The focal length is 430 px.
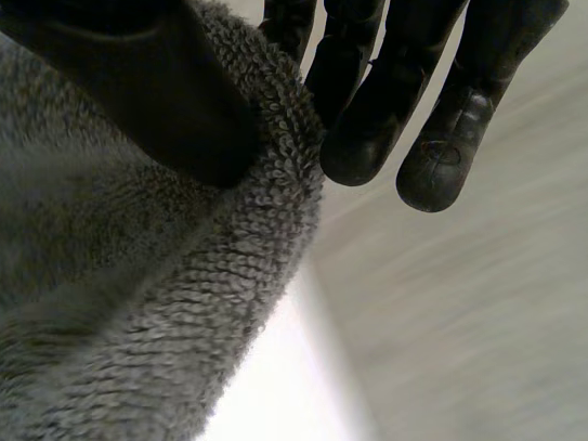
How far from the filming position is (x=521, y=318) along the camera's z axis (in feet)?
1.697

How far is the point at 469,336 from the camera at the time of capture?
1.788ft

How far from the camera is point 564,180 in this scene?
1.666ft

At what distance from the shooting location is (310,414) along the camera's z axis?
50.0cm

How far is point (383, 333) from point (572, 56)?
429 millimetres

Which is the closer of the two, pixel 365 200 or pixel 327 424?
pixel 327 424

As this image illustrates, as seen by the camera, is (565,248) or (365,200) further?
(365,200)

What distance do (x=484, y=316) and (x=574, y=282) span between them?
0.109 metres

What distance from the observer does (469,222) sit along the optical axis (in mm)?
558

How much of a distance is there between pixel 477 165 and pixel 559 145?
3.78 inches

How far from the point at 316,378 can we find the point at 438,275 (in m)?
0.209

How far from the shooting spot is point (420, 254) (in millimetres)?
587

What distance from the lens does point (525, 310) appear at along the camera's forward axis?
0.515m

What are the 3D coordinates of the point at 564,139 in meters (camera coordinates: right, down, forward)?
(0.330, -0.099, 0.512)

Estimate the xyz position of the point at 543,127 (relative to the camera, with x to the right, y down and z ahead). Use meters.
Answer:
(0.311, -0.116, 0.524)

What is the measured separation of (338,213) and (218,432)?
36.8 cm

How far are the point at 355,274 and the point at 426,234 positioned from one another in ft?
0.387

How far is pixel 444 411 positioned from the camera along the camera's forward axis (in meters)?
0.551

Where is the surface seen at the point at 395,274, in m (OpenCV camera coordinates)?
(0.143, 0.076, 0.602)

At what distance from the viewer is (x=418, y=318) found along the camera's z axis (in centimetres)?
57.9
